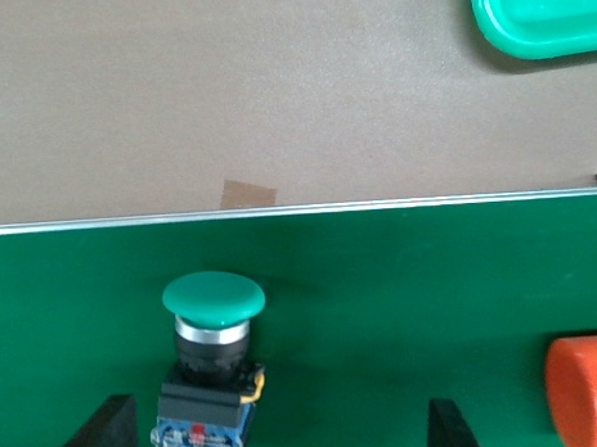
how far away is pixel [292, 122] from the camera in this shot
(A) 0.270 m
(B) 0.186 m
A
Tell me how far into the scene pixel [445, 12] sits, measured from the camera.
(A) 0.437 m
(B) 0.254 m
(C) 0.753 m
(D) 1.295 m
B
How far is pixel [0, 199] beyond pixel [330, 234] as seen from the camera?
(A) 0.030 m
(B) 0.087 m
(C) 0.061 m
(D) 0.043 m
B
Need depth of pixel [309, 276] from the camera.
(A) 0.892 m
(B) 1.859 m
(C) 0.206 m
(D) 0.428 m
C
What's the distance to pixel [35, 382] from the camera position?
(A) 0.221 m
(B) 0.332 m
A
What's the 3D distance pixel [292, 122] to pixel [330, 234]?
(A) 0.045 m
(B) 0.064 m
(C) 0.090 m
C
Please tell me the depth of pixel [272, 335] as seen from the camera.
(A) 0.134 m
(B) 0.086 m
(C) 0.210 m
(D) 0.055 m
C
